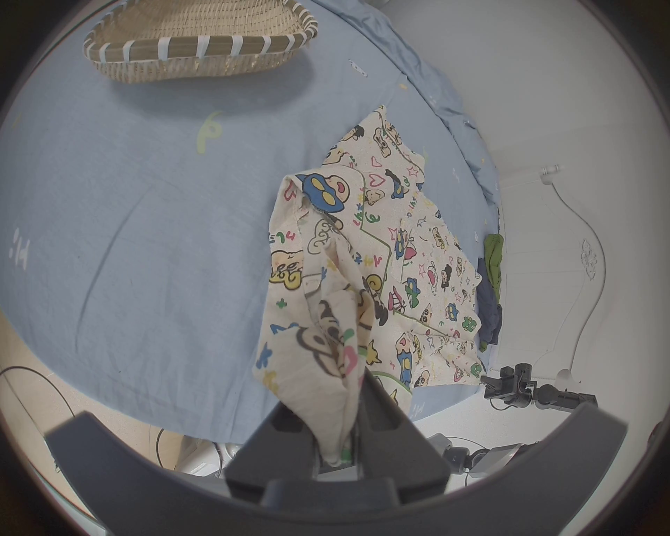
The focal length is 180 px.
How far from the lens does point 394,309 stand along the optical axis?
224 millimetres

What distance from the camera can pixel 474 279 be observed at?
45.4 centimetres

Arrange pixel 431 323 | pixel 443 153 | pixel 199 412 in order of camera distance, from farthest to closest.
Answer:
pixel 443 153
pixel 431 323
pixel 199 412

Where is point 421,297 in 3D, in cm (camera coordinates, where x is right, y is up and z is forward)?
(14.6, -4.9, 28.5)

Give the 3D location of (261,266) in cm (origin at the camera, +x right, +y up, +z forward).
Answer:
(-6.3, 0.2, 15.0)

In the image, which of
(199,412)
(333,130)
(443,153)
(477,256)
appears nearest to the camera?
(199,412)

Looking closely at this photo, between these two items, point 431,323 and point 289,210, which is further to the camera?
point 431,323

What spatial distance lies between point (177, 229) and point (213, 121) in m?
0.110

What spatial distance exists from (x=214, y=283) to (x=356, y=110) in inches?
12.25

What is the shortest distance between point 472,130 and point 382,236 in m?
0.864

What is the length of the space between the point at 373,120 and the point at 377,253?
0.729ft

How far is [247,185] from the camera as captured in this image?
0.145 metres

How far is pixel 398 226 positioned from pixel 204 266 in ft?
0.773

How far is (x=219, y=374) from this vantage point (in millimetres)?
122

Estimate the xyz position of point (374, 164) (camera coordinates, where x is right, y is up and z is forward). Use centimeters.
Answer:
(5.7, 15.0, 23.8)

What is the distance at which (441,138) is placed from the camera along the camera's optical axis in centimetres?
44.0

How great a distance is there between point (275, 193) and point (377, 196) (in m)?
0.126

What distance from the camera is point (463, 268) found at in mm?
425

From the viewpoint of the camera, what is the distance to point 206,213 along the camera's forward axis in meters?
0.125

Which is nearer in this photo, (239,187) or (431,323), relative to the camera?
(239,187)

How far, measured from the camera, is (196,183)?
0.120 m

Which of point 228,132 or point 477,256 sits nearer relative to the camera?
point 228,132

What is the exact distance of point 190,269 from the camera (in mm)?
118
